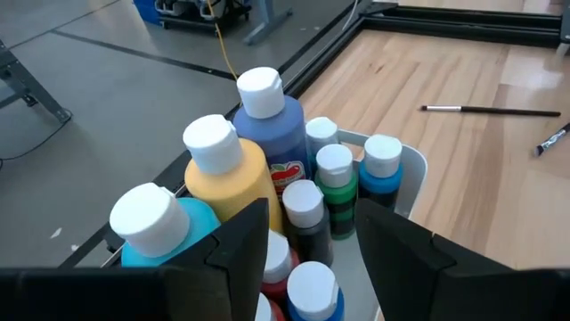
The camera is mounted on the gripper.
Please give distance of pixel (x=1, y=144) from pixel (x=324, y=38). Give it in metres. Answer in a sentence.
Measured in 3D, the distance from pixel (x=1, y=144) to pixel (x=324, y=38) is 2.52 meters.
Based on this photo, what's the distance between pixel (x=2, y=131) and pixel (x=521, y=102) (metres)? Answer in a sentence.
In the real scene, pixel (x=2, y=131) and pixel (x=521, y=102) are separated by 3.01 meters, point to point.
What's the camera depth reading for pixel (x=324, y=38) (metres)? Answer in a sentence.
Pixel (x=324, y=38) has a depth from the camera of 2.38 meters.
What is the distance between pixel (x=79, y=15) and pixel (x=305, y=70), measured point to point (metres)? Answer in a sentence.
The actual distance between pixel (x=79, y=15) and pixel (x=305, y=70) is close to 4.56 meters.
